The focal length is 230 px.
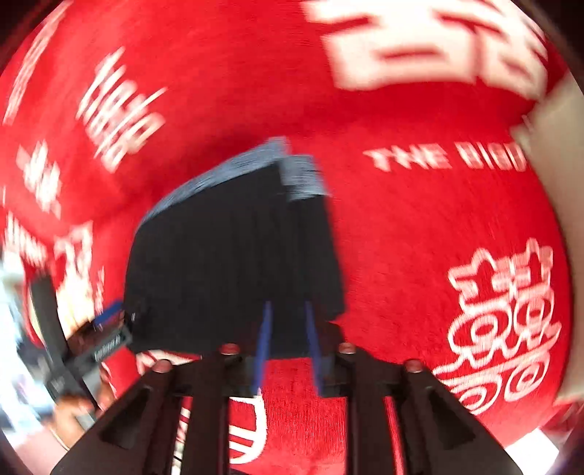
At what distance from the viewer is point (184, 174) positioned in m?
0.291

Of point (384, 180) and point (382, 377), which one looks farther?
point (384, 180)

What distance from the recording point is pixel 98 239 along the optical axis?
422 millimetres

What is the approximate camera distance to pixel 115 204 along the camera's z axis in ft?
1.111

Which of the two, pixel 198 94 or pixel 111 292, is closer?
pixel 198 94

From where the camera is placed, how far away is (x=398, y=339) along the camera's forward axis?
16.5 cm

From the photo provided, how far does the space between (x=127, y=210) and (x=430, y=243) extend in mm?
497

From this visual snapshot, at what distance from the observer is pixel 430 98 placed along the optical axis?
171 mm

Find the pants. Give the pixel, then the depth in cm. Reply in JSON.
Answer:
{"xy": [226, 255], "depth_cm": 21.2}

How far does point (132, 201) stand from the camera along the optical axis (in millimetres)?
339

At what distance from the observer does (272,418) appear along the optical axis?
7.27 inches

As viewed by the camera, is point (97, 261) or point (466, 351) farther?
point (97, 261)

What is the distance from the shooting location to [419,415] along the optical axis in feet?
0.143

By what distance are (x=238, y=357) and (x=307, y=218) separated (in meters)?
0.143

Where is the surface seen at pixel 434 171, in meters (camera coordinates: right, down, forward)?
(0.153, -0.079, 0.188)

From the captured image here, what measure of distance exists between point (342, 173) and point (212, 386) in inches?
8.74

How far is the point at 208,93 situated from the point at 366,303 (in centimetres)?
25.5

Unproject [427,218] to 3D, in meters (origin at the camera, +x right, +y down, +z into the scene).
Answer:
(0.133, -0.028, 0.182)
